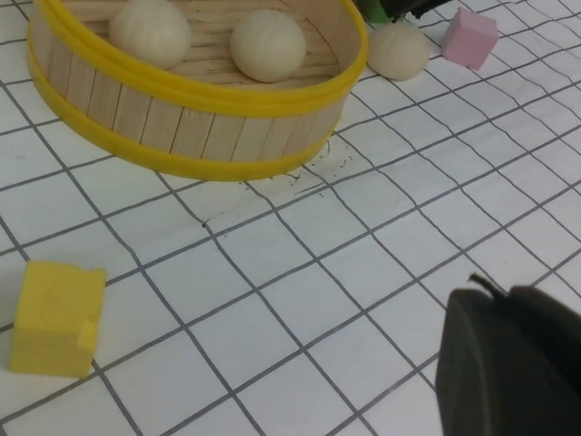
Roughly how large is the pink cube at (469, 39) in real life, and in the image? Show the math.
True size ≈ 4.5 cm
Opposite edges: (458, 63), (482, 15)
Apparent size = √((482 − 458)² + (63 − 15)²) = 54 px
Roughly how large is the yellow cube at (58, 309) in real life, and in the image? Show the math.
True size ≈ 4.7 cm
Opposite edges: (49, 374), (65, 265)
Apparent size = √((65 − 49)² + (374 − 265)²) = 110 px
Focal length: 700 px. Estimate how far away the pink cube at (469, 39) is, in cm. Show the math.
Distance from the camera = focal length × true size / apparent size = 700 × 4.5 / 54 = 58.3 cm
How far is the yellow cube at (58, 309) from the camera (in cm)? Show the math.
Distance from the camera = focal length × true size / apparent size = 700 × 4.7 / 110 = 29.9 cm
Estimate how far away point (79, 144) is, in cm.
41.9
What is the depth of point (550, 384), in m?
0.09
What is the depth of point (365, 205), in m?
0.45
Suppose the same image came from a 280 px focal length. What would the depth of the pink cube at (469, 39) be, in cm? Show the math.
Distance from the camera = focal length × true size / apparent size = 280 × 4.5 / 54 = 23.3 cm
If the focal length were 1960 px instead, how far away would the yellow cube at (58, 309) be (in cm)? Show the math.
Distance from the camera = focal length × true size / apparent size = 1960 × 4.7 / 110 = 83.7 cm
